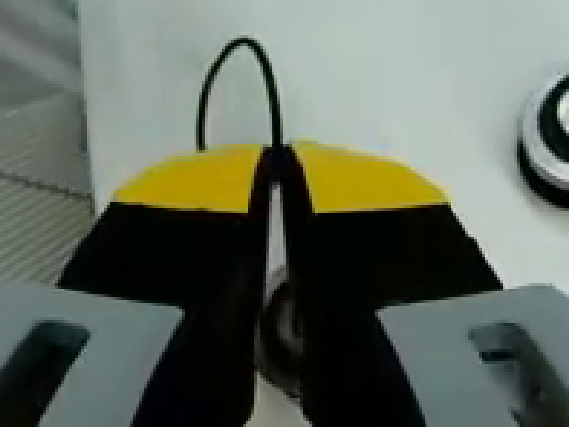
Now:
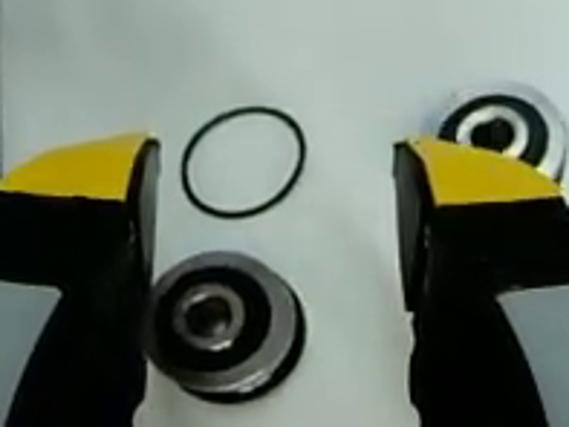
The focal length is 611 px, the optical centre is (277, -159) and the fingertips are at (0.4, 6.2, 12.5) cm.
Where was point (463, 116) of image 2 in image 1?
[564, 91]
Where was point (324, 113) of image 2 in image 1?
[409, 109]
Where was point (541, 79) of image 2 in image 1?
out of view
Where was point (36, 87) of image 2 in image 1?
[115, 104]
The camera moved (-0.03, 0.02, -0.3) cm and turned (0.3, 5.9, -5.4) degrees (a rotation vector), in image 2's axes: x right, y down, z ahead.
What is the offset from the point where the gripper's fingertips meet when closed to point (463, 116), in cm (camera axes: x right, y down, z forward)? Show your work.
Match in image 1: (564, 91)
Lens distortion: too large to triangulate
Depth ≈ 15.2 cm
Right of the camera ≈ 5.2 cm
Down from the camera ≈ 7.6 cm
From the fingertips = (right, down, depth) − fingertips = (5.2, 7.6, 15.2) − (0.4, 6.2, 12.5) = (4.8, 1.4, 2.7) cm
Between the fingers? no
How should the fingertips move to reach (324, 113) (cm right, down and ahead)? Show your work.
Match in image 1: (409, 109)
Lens distortion: too large to triangulate
Depth ≈ 18.9 cm
Right of the camera ≈ 1.6 cm
Down from the camera ≈ 9.1 cm
From the fingertips = (right, down, depth) − fingertips = (1.6, 9.1, 18.9) − (0.4, 6.2, 12.5) = (1.2, 2.9, 6.4) cm
Between the fingers? no
